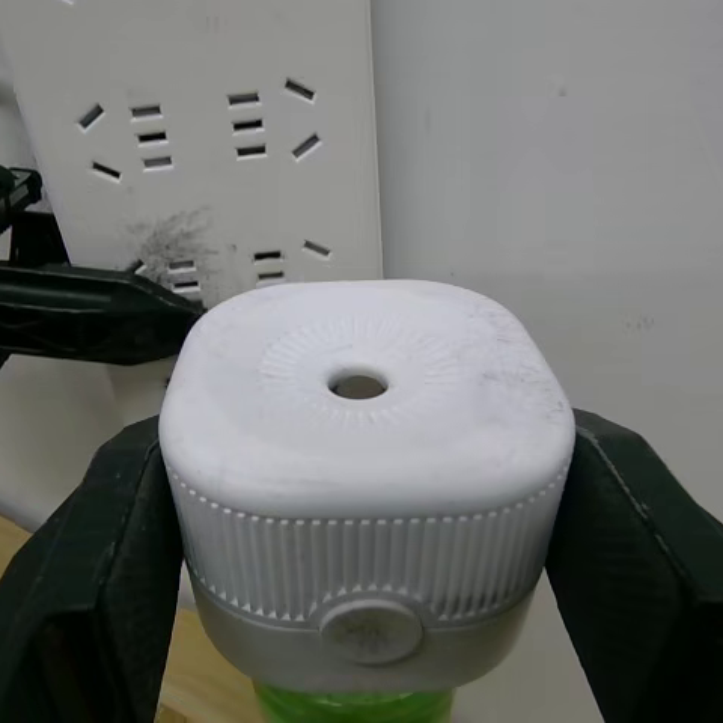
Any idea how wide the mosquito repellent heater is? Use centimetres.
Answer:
4.9
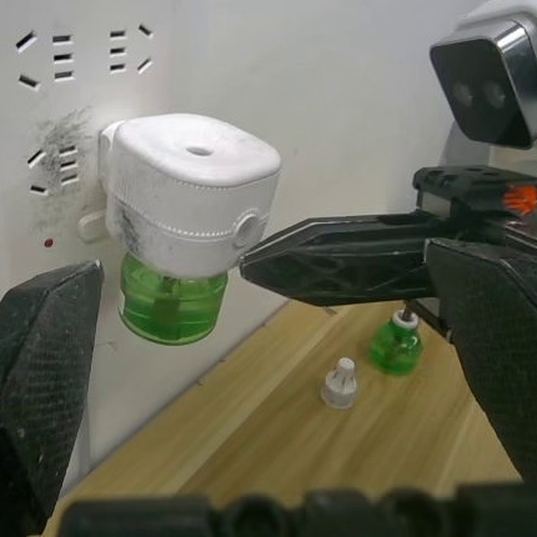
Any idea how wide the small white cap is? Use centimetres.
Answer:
2.7
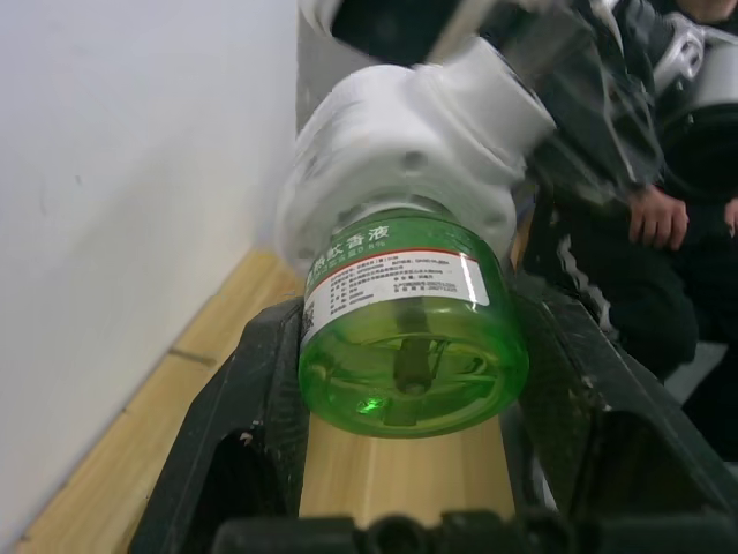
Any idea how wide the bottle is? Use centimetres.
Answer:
3.7
